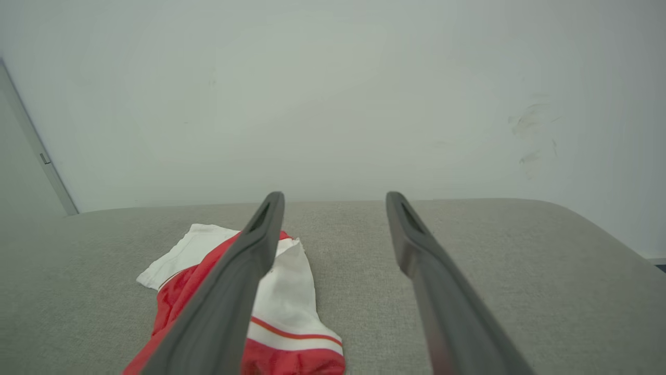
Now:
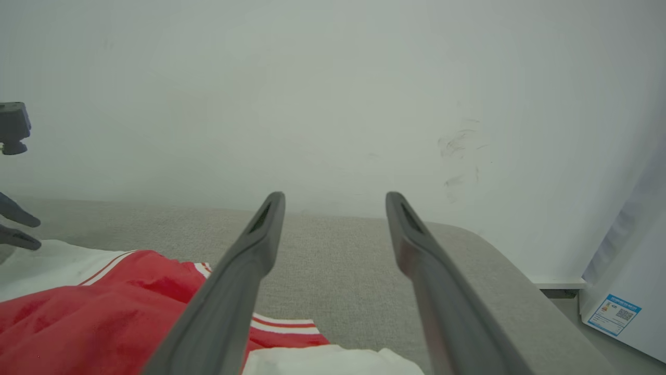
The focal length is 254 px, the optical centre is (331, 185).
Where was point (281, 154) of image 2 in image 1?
[356, 151]
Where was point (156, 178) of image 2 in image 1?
[258, 184]
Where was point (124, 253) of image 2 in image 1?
hidden
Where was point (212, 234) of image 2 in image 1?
[319, 217]
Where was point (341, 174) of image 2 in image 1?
[413, 163]
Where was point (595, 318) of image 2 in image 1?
out of view
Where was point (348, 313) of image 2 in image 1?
hidden
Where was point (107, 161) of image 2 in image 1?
[220, 175]
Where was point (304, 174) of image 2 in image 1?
[378, 166]
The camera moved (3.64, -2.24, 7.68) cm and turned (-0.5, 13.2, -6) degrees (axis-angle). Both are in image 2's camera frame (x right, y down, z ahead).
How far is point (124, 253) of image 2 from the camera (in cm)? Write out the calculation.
Same point in image 1: hidden, so can't triangulate
Depth by eye ≈ 28.2 cm
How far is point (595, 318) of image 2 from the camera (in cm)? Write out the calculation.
Same point in image 1: out of view, so can't triangulate
Depth by eye ≈ 72.5 cm
